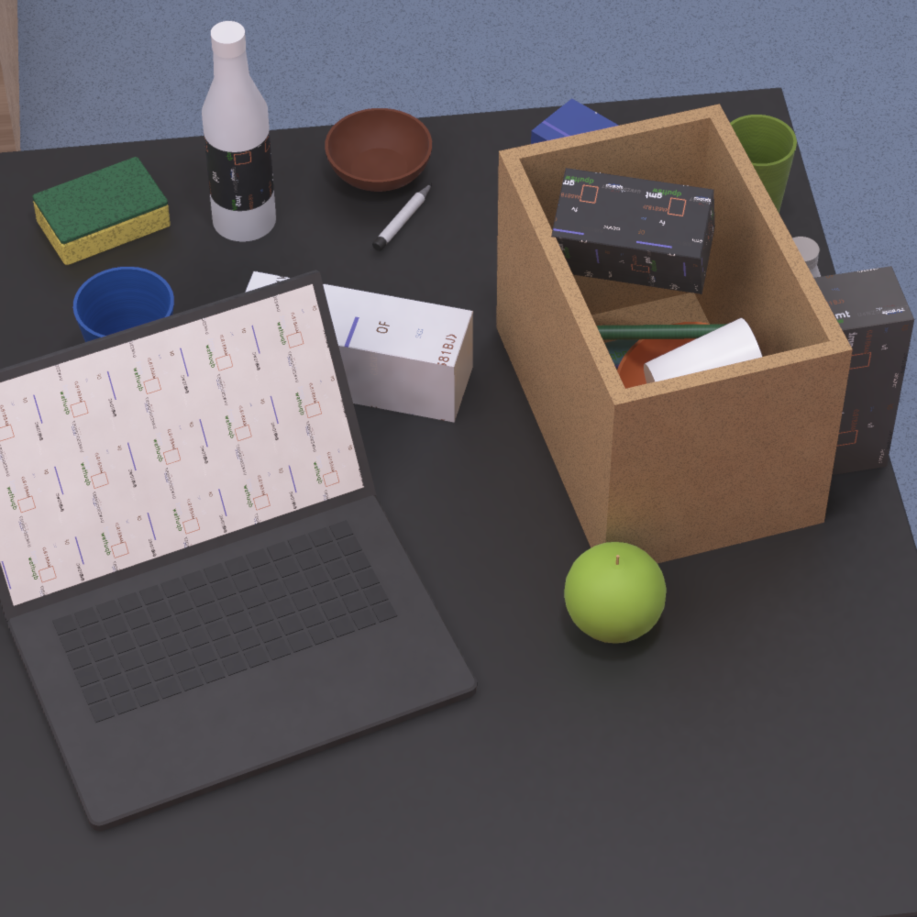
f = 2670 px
| camera depth of the marker located at [657, 331] (cm) | 226 |
| Distance (pixel [856, 311], the marker located at [657, 331]) (cm) | 17 |
| sensor-to-box located at [635, 230] distance (cm) | 220 |
| the bottle located at [237, 142] distance to camera (cm) | 241 |
| the bowl located at [378, 149]–the bottle located at [237, 142] distance (cm) | 21 |
| z offset pixel [850, 268] from pixel [915, 634] (cm) | 130 |
| distance from camera to the bowl located at [378, 149] (cm) | 258 |
| camera-to-pixel [877, 314] distance (cm) | 219 |
